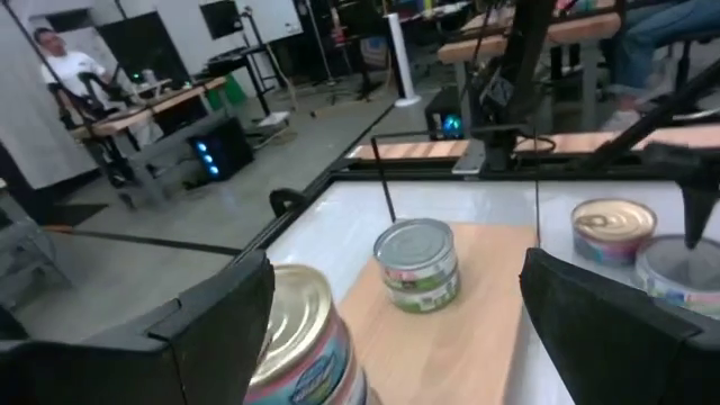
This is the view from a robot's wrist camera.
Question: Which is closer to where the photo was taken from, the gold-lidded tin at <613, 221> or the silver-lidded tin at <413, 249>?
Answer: The silver-lidded tin

